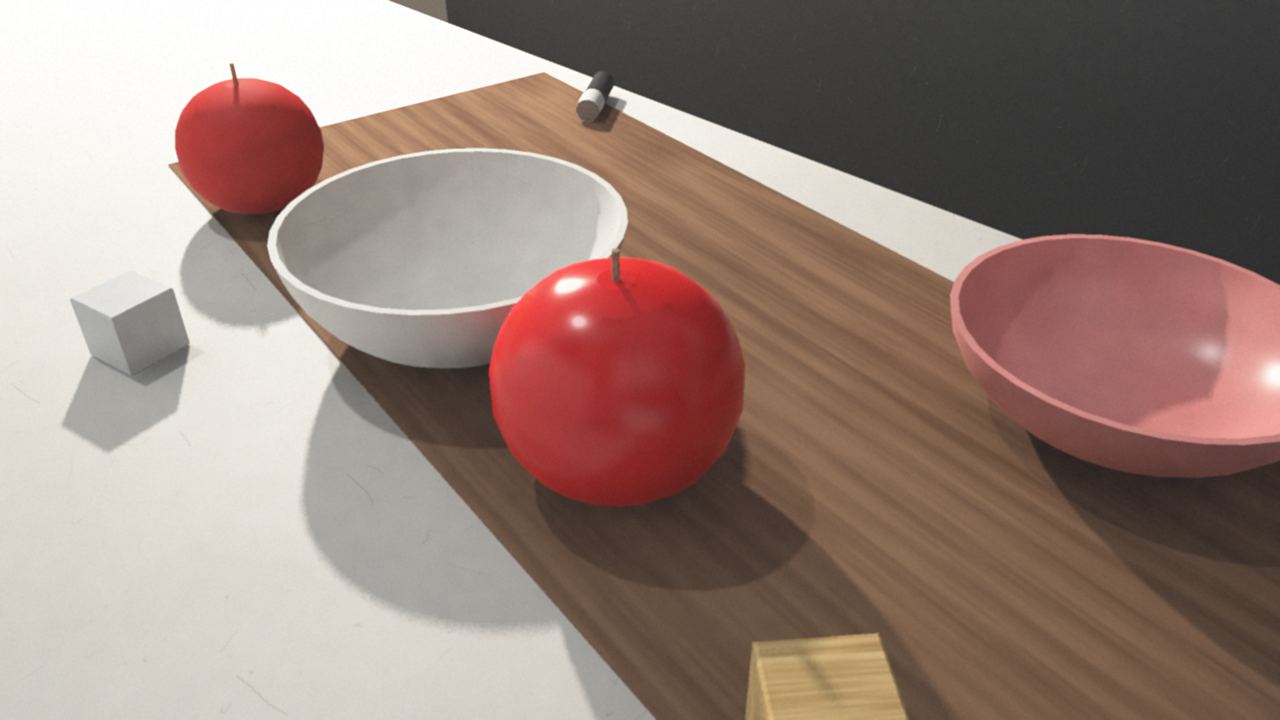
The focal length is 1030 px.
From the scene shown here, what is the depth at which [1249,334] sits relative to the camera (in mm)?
390

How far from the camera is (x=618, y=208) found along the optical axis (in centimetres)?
41.9

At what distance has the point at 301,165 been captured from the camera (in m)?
0.499

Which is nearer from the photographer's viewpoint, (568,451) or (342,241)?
(568,451)

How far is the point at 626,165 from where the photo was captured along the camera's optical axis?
1.867 ft

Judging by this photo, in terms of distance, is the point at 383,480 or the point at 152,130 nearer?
the point at 383,480

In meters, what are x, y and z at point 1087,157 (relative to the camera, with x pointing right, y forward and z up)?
(0.355, 0.814, 0.161)

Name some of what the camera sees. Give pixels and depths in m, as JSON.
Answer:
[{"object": "bowl", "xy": [1126, 352], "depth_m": 0.411}]

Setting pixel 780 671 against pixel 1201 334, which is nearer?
pixel 780 671

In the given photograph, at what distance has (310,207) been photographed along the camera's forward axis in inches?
16.95

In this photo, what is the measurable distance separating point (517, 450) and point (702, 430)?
59mm

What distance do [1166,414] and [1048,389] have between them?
4.2cm

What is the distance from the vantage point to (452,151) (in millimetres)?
465

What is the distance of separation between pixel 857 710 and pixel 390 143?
455 mm

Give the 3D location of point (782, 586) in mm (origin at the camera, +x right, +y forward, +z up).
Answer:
(44, 316, -70)

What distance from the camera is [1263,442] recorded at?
1.017 feet

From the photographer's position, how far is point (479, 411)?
1.273 feet

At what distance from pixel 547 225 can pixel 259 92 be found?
6.19 inches
